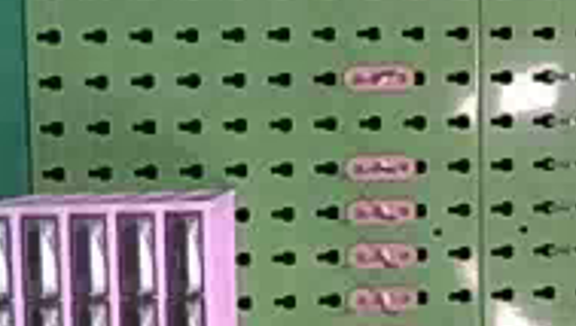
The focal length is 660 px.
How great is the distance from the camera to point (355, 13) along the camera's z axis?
0.732 m

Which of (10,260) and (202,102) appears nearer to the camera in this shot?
(10,260)

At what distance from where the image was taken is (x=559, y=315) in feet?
2.397

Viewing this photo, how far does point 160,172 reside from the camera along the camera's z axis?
0.748 meters

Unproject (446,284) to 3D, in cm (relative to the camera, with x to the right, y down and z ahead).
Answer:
(18.3, 14.0, 73.6)

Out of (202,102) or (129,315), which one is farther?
(202,102)

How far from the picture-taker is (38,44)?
0.750 m

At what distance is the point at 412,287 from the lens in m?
0.739

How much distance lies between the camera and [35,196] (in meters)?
0.688

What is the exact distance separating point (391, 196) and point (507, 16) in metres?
0.242

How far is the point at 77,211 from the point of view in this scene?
59.8cm

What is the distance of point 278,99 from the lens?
739mm

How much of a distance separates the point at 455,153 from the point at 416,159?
1.80 inches

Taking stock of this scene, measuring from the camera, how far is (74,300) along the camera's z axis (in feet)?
1.976

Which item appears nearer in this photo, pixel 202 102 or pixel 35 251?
pixel 35 251

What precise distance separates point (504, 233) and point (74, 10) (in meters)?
0.537

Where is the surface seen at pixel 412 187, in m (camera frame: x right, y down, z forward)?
(0.143, 0.028, 0.735)

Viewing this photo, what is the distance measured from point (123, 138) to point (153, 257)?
19.8cm

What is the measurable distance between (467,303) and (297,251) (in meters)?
0.205

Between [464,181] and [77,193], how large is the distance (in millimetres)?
430

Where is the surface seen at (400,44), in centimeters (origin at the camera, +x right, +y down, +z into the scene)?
(12.8, -13.3, 73.0)
